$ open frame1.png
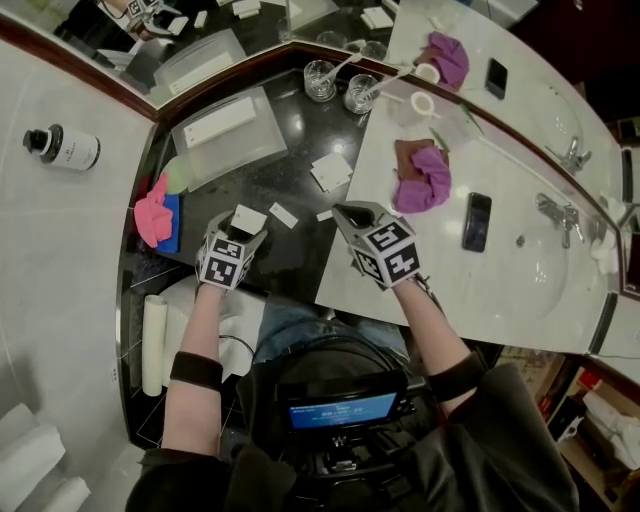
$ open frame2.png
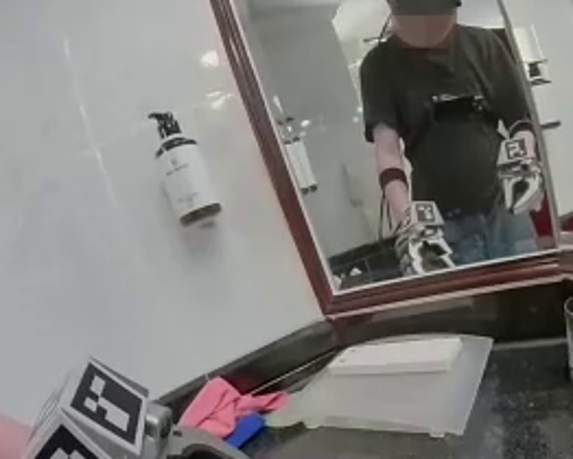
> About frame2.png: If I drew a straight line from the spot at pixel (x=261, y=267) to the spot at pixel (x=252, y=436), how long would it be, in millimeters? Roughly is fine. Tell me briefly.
Approximately 270 millimeters.
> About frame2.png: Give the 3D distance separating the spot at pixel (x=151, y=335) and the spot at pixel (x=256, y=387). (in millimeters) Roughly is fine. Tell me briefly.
Somewhere around 198 millimeters.
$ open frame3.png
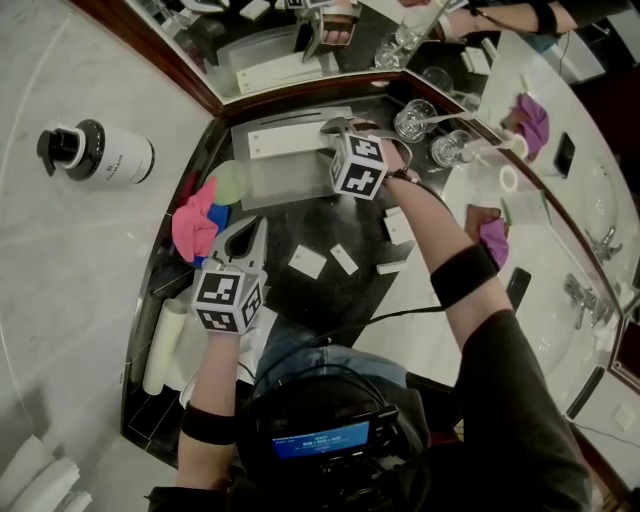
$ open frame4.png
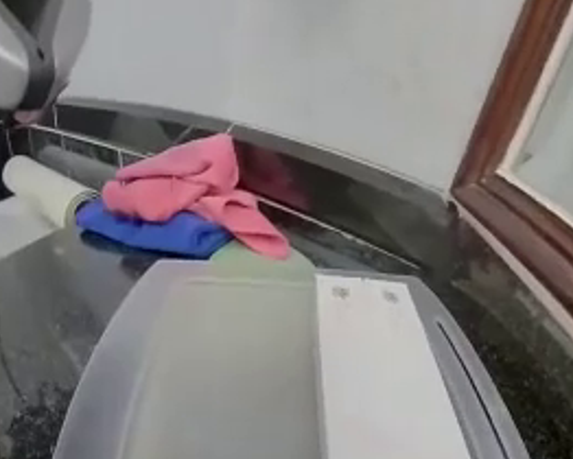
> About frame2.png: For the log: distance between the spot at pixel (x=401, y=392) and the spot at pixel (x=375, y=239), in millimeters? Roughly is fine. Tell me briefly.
It comes to 239 millimeters.
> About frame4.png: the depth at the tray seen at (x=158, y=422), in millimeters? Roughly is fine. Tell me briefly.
That's 124 millimeters.
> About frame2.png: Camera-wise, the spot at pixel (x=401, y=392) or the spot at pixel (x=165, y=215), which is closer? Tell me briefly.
Should be the spot at pixel (x=401, y=392).
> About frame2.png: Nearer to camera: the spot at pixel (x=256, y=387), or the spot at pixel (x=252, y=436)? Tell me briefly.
Should be the spot at pixel (x=252, y=436).
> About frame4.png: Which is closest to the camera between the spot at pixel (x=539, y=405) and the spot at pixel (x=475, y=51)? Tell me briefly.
The spot at pixel (x=539, y=405), I think.
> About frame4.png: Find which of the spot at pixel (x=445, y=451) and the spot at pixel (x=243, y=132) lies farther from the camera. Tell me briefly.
Farther: the spot at pixel (x=243, y=132)
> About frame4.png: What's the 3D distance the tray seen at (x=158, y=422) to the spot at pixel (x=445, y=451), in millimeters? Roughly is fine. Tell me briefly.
Close to 120 millimeters.
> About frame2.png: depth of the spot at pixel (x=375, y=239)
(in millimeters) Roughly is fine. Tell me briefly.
Roughly 498 millimeters from the viewpoint.
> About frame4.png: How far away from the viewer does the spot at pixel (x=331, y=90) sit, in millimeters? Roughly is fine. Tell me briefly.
Around 283 millimeters.
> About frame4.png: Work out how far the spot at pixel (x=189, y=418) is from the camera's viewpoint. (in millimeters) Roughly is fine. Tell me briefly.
127 millimeters, roughly.
